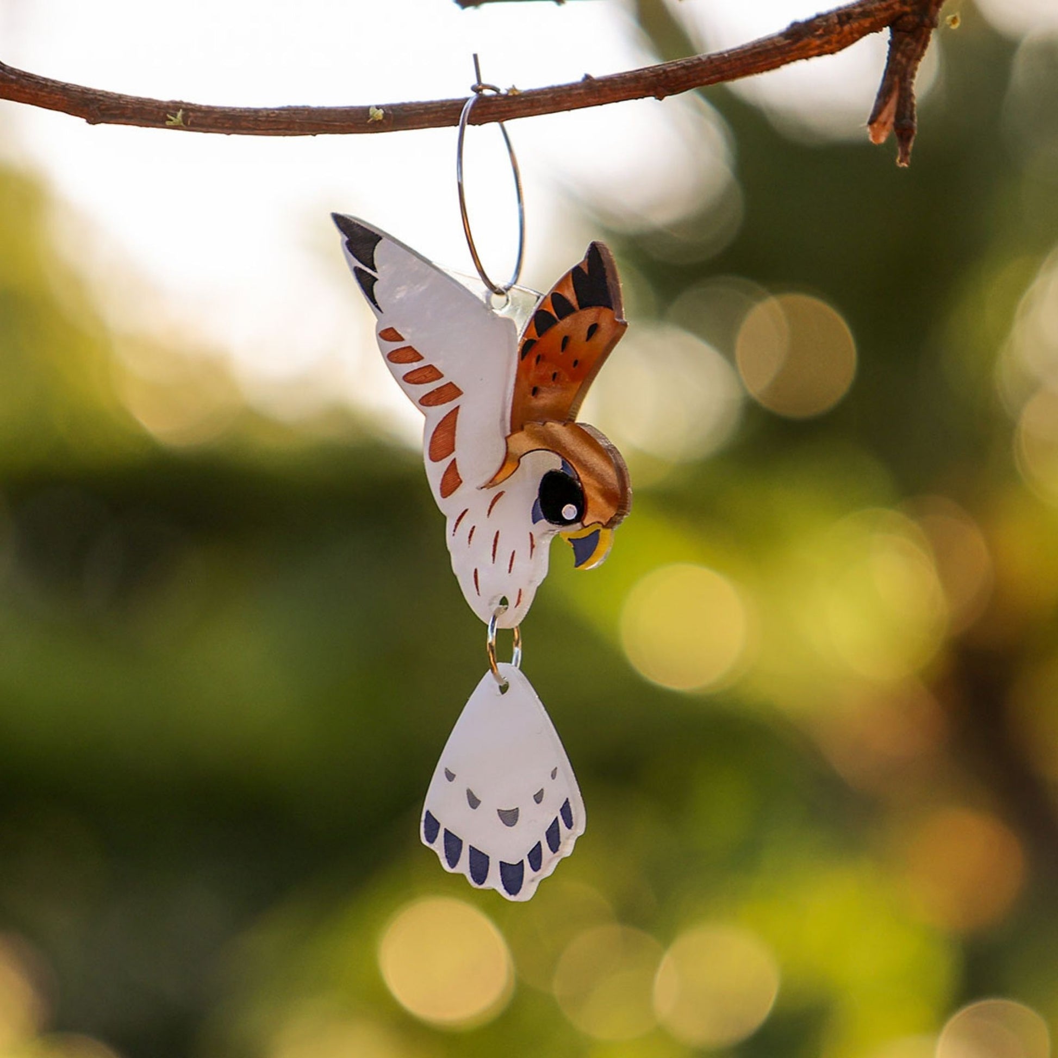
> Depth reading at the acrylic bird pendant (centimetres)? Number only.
17.7
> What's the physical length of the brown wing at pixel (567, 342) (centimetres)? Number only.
2.0
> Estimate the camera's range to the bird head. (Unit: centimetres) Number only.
17.0
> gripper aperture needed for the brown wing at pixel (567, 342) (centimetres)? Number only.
0.8
